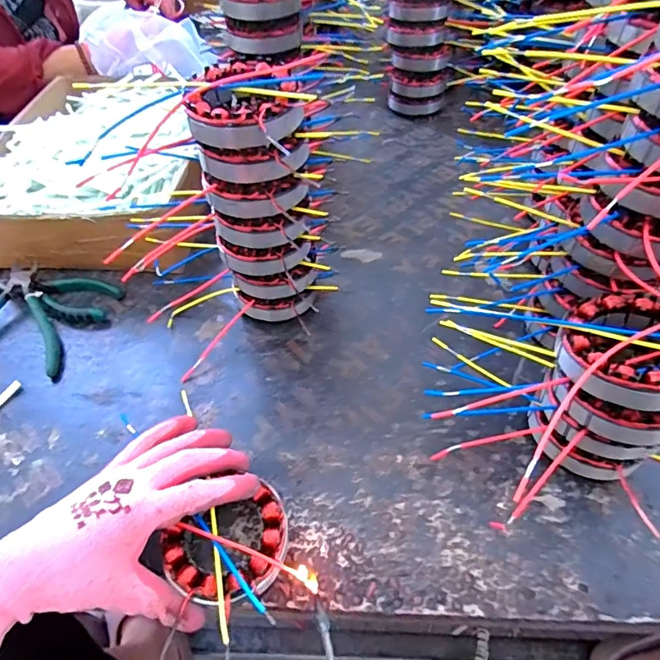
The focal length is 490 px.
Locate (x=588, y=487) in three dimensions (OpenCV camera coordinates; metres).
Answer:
(0.201, 0.122, 0.388)

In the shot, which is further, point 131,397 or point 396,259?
point 396,259

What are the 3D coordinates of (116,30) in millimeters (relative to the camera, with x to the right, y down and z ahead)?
(-297, -416, 655)

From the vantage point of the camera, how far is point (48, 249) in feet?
1.71

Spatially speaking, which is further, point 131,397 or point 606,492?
point 131,397

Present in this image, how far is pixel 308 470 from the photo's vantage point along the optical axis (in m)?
0.40

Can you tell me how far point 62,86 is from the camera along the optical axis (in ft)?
2.14

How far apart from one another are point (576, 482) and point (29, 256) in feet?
1.91

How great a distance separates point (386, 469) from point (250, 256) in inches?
8.50

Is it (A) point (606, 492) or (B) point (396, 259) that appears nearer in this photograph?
(A) point (606, 492)

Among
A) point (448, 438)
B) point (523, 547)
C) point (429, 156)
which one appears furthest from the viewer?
point (429, 156)

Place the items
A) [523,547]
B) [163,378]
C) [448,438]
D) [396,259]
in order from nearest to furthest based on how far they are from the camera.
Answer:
[523,547] → [448,438] → [163,378] → [396,259]

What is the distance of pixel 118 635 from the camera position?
61.6cm

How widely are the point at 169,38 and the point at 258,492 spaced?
0.60 metres

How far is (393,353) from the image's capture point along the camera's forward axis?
18.60 inches

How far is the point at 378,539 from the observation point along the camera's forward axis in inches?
14.41

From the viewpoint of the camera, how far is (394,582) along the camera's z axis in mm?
347

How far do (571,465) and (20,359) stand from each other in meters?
0.50

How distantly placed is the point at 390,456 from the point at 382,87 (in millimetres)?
619

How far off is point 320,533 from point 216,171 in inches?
11.24

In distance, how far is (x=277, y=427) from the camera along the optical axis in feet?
1.40

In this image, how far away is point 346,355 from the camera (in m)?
0.47

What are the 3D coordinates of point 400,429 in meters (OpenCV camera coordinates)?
(0.060, 0.085, 0.422)
